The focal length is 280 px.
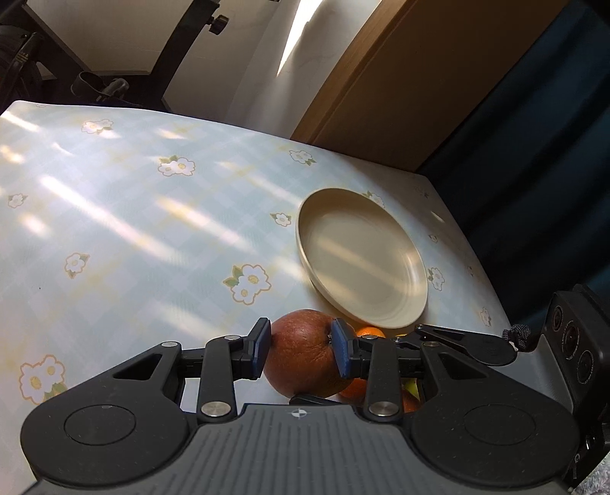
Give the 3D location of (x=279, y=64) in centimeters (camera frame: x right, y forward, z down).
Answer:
(-6.2, 61.2, -48.4)

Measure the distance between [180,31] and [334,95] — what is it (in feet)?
1.30

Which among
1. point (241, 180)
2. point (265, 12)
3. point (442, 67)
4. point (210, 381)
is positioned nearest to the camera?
point (210, 381)

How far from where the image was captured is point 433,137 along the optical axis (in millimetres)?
522

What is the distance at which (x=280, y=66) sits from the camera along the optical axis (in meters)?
0.61

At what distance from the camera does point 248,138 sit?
359mm

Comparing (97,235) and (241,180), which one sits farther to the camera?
(241,180)

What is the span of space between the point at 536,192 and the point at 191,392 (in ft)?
2.20

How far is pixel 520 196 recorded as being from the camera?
47.5 cm

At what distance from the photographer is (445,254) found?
1.426 ft

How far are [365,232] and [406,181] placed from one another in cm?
25.9

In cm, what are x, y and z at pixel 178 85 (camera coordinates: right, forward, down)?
(-43.0, 77.8, -57.1)

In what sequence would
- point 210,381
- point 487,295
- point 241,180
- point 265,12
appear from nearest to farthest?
point 210,381
point 241,180
point 487,295
point 265,12

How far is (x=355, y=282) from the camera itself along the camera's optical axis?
29.0cm

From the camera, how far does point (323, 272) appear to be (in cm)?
27.6

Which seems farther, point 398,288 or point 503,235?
point 503,235

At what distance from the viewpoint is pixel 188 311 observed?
0.602ft

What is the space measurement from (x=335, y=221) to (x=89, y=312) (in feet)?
0.86

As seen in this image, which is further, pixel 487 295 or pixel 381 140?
pixel 381 140

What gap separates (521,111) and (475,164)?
0.589ft

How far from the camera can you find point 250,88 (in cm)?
78.4

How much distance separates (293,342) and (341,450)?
0.298 feet

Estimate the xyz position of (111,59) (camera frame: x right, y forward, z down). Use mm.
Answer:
(-600, 568, -603)
